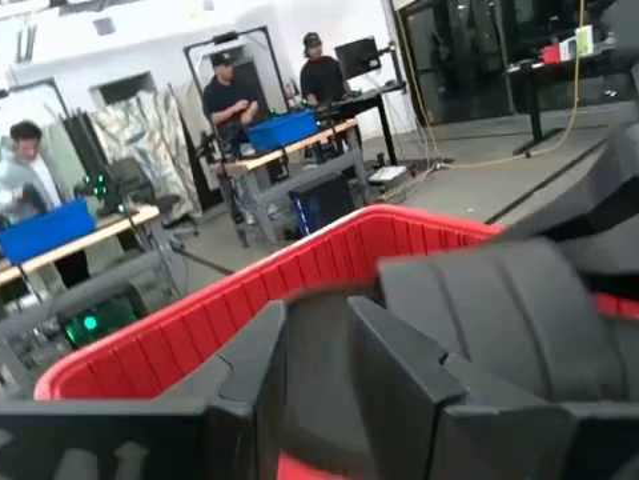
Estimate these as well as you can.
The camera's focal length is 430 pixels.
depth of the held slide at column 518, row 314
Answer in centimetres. 16.3 centimetres.
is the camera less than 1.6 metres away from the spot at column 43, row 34 No.
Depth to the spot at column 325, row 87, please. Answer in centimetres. 412.1 centimetres.
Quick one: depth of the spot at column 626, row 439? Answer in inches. 1.5 inches.
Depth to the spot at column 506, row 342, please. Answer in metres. 0.158 metres.
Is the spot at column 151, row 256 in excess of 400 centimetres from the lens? No.
